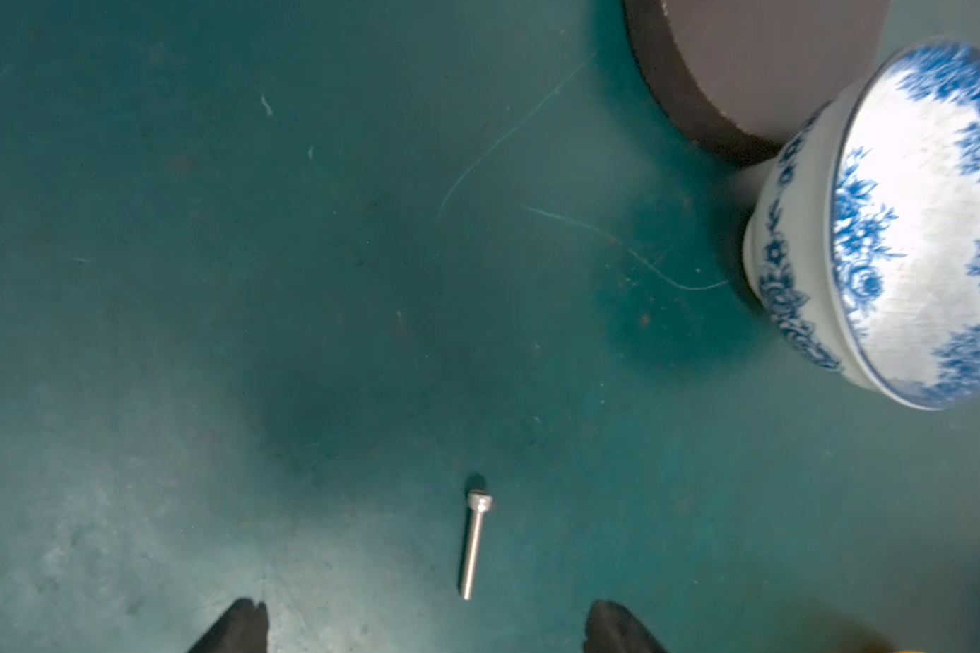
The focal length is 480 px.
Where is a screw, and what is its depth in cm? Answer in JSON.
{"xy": [480, 503], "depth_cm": 16.4}
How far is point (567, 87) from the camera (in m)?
0.179
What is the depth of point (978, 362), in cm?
17.3
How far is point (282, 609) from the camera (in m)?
0.148
